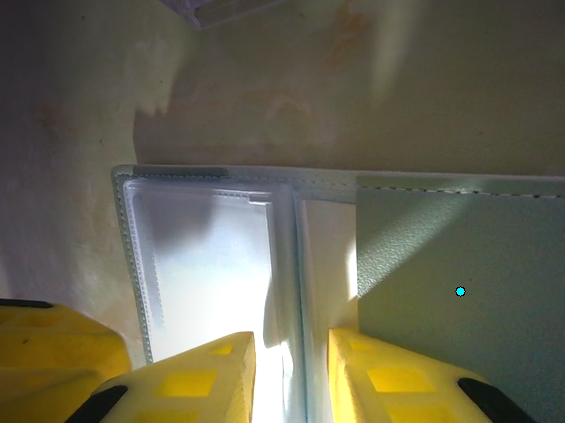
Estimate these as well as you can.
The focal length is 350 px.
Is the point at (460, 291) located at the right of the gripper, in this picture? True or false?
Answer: True.
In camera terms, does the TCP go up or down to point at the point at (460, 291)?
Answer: up
